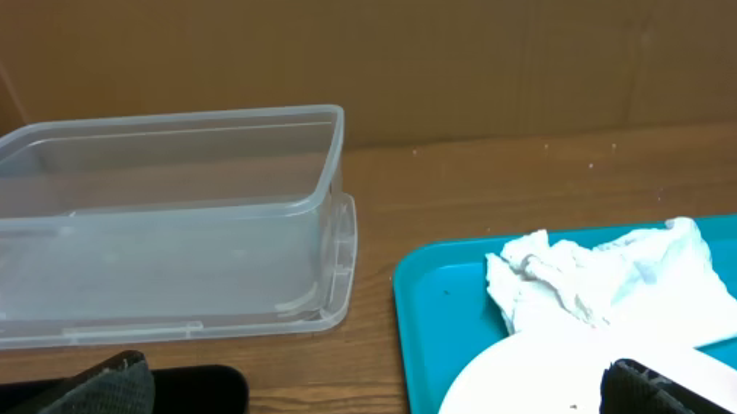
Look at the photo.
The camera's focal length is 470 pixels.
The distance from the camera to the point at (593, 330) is 28.7 centimetres.
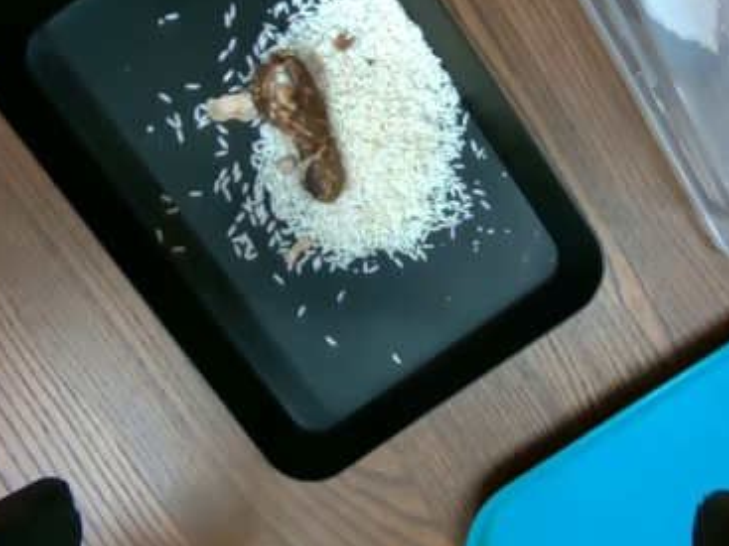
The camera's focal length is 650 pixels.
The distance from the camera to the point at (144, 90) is 32.2 centimetres.
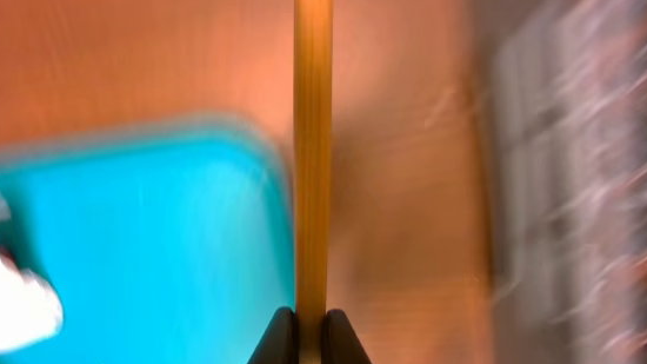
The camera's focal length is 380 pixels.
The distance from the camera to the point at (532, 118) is 25.3 centimetres.
